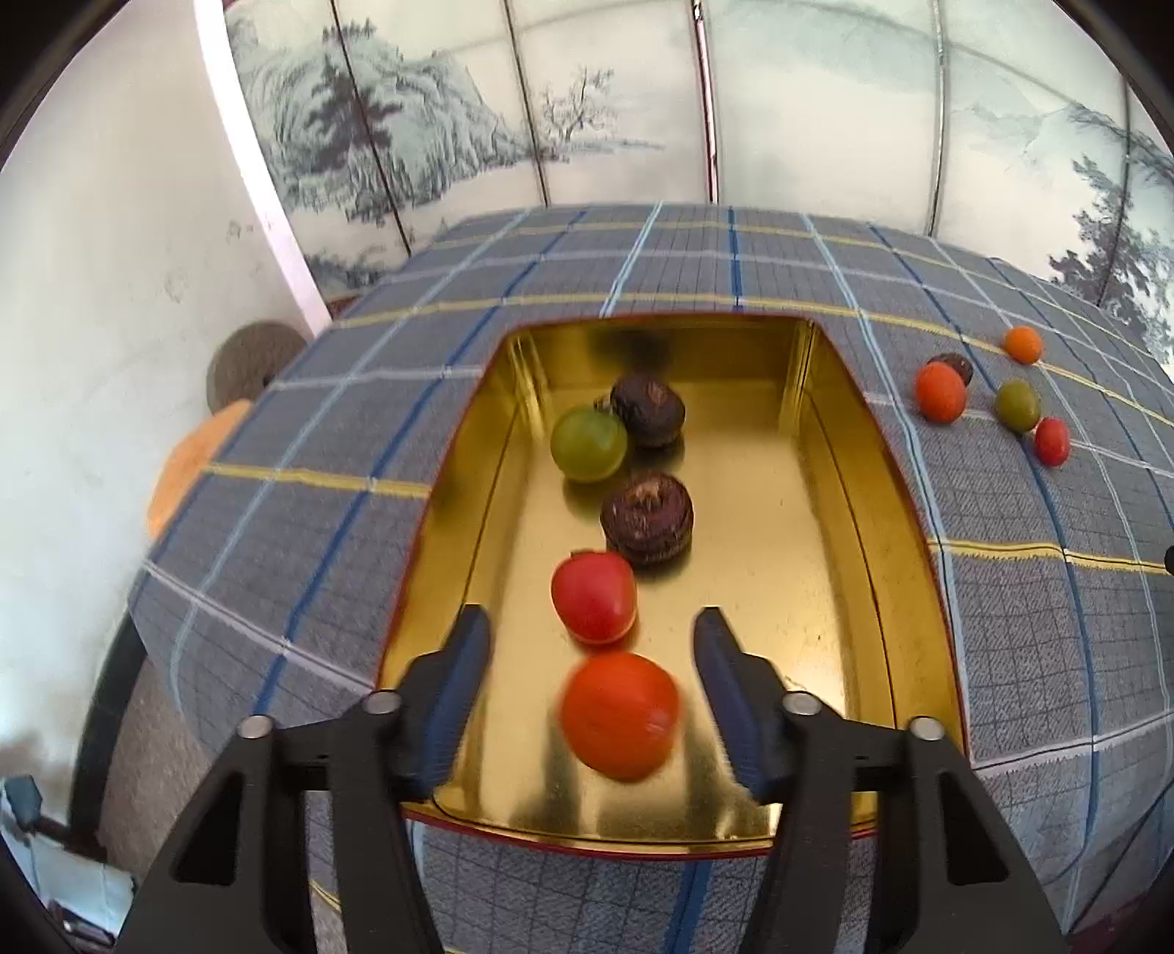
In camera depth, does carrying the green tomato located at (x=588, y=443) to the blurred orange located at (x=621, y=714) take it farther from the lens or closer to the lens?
closer

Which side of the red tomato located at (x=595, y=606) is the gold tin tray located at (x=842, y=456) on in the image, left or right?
right

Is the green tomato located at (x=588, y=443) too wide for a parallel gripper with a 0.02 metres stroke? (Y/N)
Y

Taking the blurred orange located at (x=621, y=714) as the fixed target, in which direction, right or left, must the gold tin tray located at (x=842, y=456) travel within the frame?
left

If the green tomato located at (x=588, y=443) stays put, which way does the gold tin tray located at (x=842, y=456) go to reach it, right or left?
left

